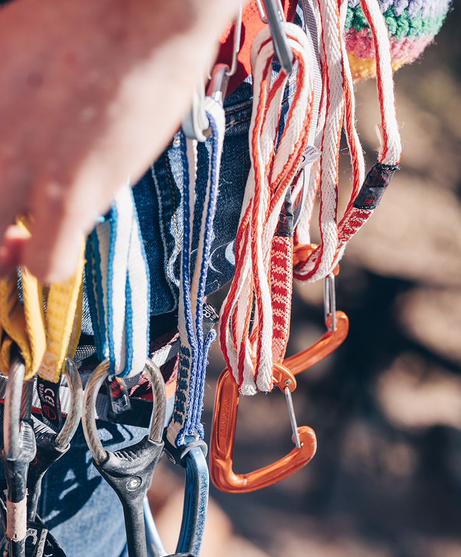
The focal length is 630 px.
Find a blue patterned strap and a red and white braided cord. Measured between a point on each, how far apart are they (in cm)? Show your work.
Blue patterned strap: pixel (195, 283), depth ≈ 38.1 cm
Red and white braided cord: pixel (266, 215), depth ≈ 39.8 cm
Offset in the image plane ≈ 6.2 cm
Depth offset = 39.8 − 38.1 = 1.7 cm
Total distance = √(offset in the image plane² + depth offset²) = √(6.2² + 1.7²) = 6.4 cm
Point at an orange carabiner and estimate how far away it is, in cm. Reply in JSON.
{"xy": [228, 438], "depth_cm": 46.5}
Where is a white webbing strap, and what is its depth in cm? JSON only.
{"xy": [118, 287], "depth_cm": 34.2}
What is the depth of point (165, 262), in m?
0.384
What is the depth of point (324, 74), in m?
0.401
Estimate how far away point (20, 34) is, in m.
0.246
